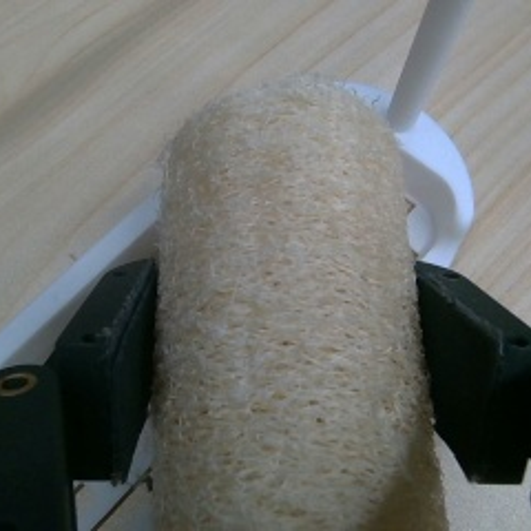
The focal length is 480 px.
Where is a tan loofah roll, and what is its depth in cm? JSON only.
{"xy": [288, 308], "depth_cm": 6.0}
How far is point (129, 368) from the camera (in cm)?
7.1
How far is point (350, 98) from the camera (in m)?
0.075
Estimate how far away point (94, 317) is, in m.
0.074
